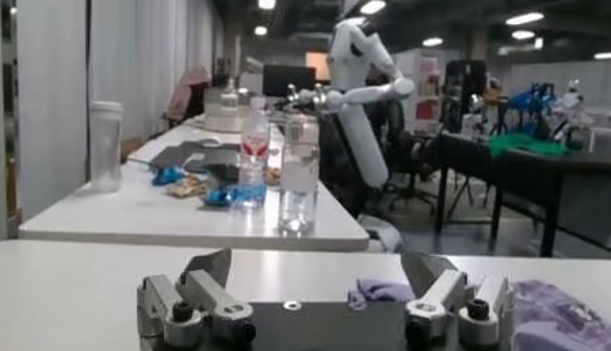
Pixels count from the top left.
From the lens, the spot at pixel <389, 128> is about 13 ft away.
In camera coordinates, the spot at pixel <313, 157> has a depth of 3 ft.
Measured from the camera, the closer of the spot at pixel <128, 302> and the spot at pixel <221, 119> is the spot at pixel <128, 302>.
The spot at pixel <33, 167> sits 7 ft from the camera.
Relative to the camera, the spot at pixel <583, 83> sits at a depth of 24 ft.
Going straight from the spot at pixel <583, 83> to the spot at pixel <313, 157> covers 27 ft.
